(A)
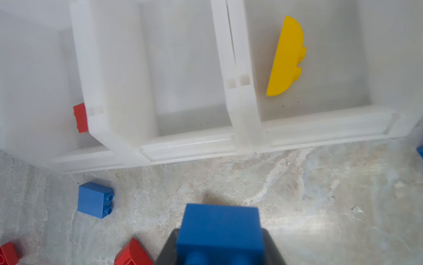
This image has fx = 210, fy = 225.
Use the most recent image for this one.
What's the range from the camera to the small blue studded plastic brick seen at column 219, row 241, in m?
Approx. 0.079 m.

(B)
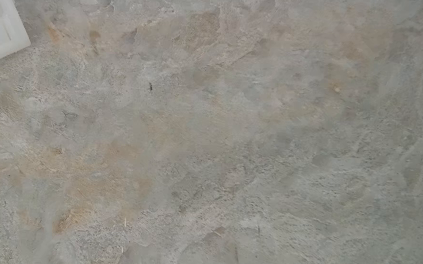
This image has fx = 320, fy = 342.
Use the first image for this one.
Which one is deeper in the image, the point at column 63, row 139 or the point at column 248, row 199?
The point at column 63, row 139.

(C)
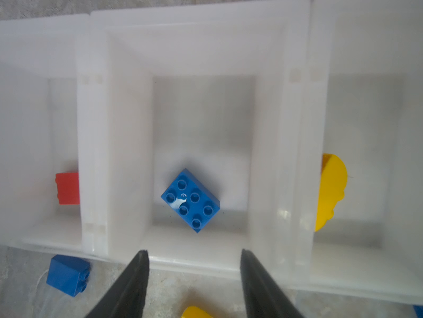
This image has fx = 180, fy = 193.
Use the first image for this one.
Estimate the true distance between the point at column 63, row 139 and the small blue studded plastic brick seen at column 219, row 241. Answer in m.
Approx. 0.264 m.

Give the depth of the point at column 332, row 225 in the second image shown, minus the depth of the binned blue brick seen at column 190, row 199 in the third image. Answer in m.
0.130 m.

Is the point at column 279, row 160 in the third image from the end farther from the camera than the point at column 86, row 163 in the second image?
No.

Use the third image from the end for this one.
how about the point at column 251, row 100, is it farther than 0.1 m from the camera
Yes.

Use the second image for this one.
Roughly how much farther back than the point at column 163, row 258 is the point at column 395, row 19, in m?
Approx. 0.152 m.

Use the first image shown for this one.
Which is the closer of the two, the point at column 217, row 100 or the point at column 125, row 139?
The point at column 125, row 139.

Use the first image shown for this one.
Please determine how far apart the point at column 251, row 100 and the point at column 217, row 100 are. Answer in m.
Approx. 0.090 m.

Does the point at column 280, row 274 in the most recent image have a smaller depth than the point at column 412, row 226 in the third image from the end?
Yes.

